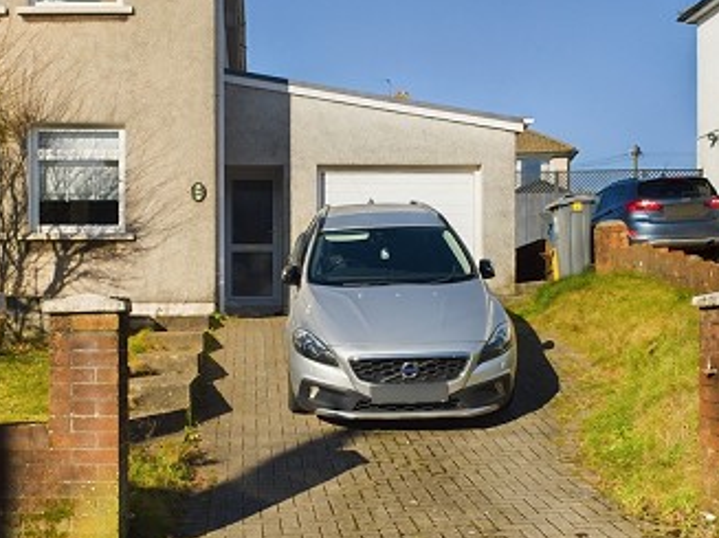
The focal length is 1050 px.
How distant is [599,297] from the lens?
12.0 m

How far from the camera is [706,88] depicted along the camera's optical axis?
90.2ft

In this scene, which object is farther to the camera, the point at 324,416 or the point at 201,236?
the point at 201,236

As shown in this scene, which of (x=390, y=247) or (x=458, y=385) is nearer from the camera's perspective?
(x=458, y=385)

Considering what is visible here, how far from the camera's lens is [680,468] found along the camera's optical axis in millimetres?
6814

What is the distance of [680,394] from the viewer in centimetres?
785

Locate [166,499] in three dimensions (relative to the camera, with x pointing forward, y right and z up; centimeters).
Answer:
(675, -128, -152)

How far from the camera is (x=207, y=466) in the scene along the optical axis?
771 cm

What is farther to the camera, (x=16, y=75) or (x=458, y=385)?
(x=16, y=75)

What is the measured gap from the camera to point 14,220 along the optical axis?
1312cm

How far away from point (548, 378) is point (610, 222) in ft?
14.3

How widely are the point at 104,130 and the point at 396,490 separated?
323 inches

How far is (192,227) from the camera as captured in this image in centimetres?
1362

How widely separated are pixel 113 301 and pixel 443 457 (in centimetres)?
335

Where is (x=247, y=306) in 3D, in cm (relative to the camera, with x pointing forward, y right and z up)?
(1532, -166, -56)

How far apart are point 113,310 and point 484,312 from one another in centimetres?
406

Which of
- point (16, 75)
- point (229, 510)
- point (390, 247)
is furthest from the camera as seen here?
point (16, 75)

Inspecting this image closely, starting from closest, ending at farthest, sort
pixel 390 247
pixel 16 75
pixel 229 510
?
pixel 229 510, pixel 390 247, pixel 16 75

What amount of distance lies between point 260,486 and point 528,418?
2.79 metres

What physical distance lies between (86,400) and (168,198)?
8346mm

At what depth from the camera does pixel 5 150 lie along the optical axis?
13128 millimetres

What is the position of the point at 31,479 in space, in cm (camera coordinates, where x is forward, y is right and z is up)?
(548, -178, -114)

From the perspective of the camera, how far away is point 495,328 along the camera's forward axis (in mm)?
8731
